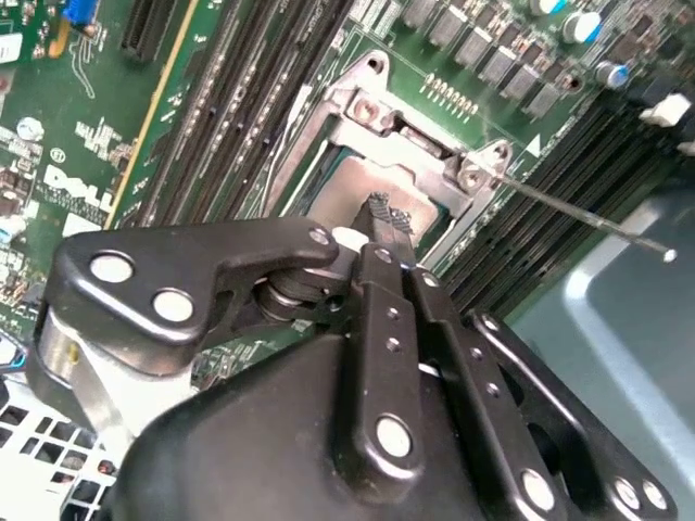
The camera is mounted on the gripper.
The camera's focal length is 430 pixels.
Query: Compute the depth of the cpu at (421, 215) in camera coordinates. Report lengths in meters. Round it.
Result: 0.16 m
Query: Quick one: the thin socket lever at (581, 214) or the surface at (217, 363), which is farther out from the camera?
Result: the surface at (217, 363)
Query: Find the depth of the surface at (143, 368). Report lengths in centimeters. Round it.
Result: 7 cm
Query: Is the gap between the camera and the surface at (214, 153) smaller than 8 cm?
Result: no
